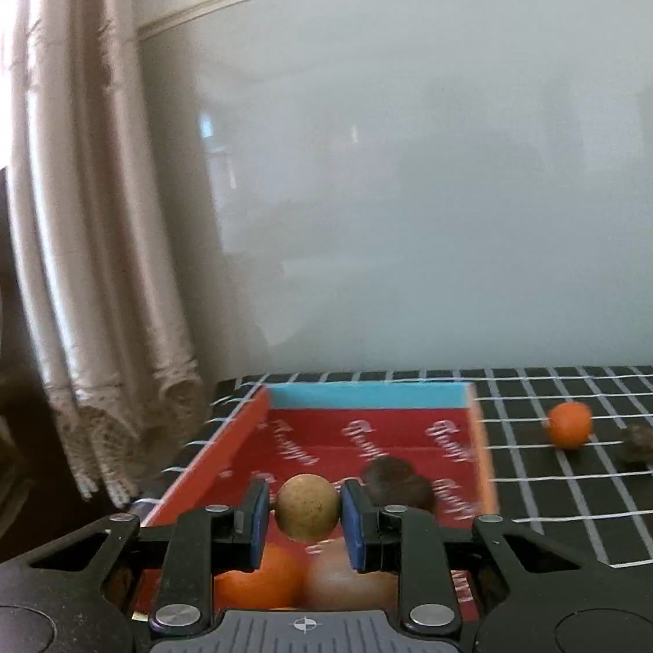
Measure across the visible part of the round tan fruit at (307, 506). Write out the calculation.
True span ≈ 2.1 cm
Endpoints: (300, 541), (314, 474)
Span in pixels = √((314 − 300)² + (541 − 474)²) = 68 px
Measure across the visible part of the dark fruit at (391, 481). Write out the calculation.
True span ≈ 4.6 cm
Endpoints: (360, 478), (432, 486)
Span in pixels = √((432 − 360)² + (486 − 478)²) = 72 px
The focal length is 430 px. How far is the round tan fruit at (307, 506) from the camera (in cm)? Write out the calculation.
Depth = focal length × true span / span in pixels = 430 × 2.1 / 68 = 13.3 cm
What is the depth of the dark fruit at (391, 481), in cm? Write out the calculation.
Depth = focal length × true span / span in pixels = 430 × 4.6 / 72 = 27.5 cm
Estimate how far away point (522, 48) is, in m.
0.346
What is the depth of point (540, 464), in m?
0.297
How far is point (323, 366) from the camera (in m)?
0.564
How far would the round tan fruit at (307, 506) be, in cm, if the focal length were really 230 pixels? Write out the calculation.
Depth = focal length × true span / span in pixels = 230 × 2.1 / 68 = 7.1 cm
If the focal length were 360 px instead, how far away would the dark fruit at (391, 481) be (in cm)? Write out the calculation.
Depth = focal length × true span / span in pixels = 360 × 4.6 / 72 = 23.0 cm
